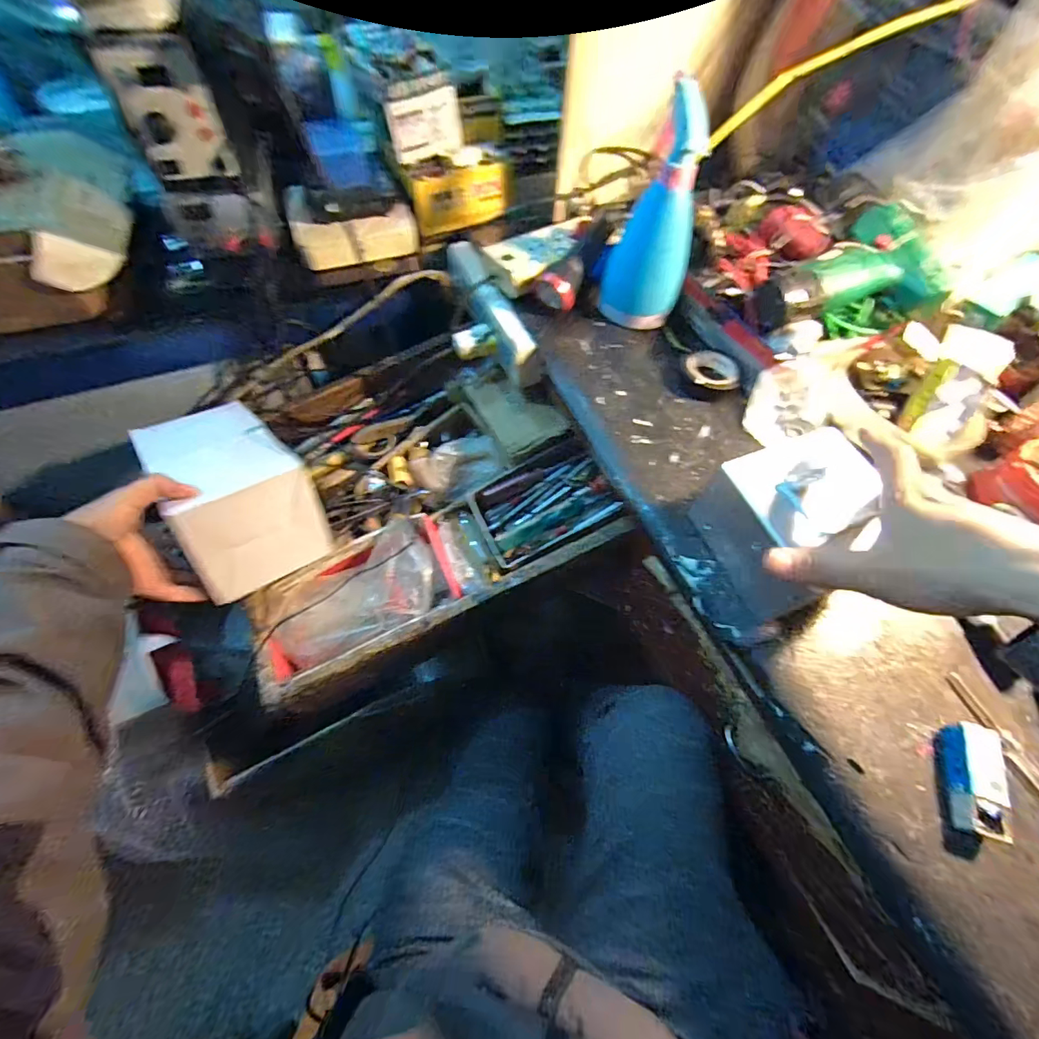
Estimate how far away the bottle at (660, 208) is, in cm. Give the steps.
Edge pixels: (699, 83), (609, 322)
Physical size ≈ 26.2 cm
Size in the image = √((699 − 609)² + (322 − 83)²) = 255 px
Focal length ≈ 470 px
Depth = focal length × physical size / size in the image = 470 × 26.2 / 255 = 48.3 cm
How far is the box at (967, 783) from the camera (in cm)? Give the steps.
Edge pixels: (966, 722), (980, 839)
Physical size ≈ 7.9 cm
Size in the image = √((980 − 966)² + (839 − 722)²) = 118 px
Depth = focal length × physical size / size in the image = 470 × 7.9 / 118 = 31.5 cm
